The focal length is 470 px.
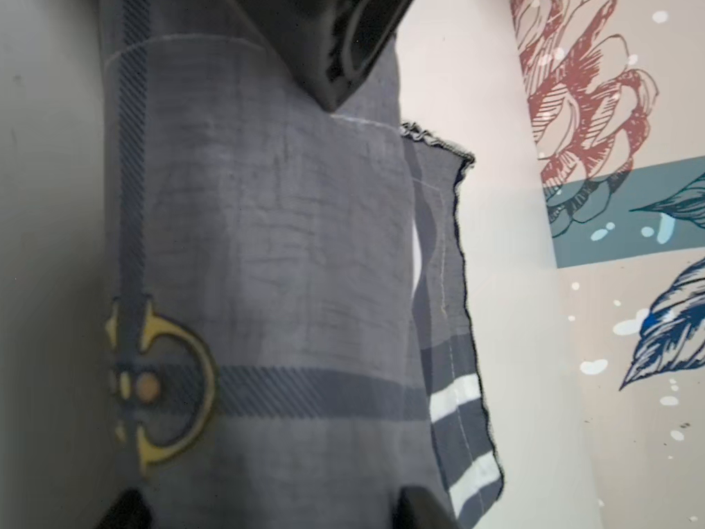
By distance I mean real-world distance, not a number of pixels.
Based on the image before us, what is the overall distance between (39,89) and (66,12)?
20 millimetres

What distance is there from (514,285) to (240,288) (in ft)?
1.312

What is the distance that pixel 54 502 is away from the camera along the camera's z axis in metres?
0.092

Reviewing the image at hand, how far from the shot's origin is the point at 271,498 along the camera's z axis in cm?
7.0

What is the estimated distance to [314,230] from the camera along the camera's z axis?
3.18 inches

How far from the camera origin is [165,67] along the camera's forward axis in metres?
0.072

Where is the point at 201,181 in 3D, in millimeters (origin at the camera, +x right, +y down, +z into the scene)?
(-25, -13, 72)

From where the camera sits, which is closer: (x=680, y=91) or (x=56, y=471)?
(x=56, y=471)

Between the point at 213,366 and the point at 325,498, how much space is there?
0.026 m

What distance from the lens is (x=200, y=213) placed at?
0.235ft

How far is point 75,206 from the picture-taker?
98 mm

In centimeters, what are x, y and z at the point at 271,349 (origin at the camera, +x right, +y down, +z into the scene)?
(-1.3, 1.2, 7.3)

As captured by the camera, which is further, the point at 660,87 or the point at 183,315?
the point at 660,87

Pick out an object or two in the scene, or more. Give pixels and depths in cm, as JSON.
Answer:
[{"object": "grey cloth", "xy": [276, 265], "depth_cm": 7.6}]

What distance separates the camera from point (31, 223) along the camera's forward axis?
0.293 ft

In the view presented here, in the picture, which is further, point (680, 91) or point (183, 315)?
point (680, 91)

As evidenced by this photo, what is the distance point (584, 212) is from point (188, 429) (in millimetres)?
576

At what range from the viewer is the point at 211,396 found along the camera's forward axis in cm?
7.0
